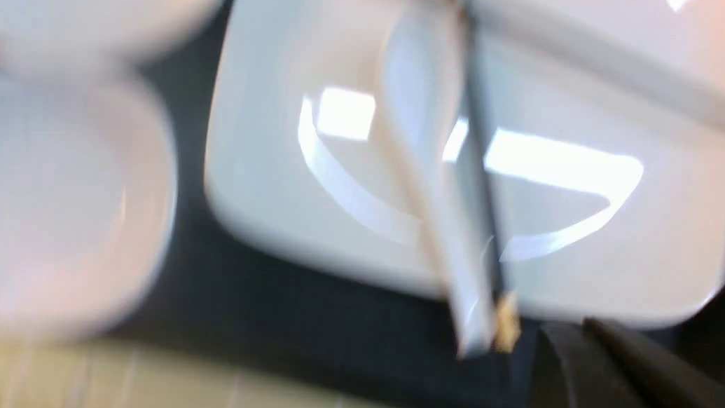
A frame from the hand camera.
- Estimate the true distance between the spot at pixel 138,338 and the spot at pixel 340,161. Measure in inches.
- Around 4.9in.
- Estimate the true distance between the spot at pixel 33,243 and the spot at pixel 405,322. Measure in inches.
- Around 7.1in.
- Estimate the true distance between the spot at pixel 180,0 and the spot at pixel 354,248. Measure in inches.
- Around 6.0in.
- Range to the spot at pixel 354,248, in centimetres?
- Around 29.9cm.
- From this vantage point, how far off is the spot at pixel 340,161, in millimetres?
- Around 309mm.
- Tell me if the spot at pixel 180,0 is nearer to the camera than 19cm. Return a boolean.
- False
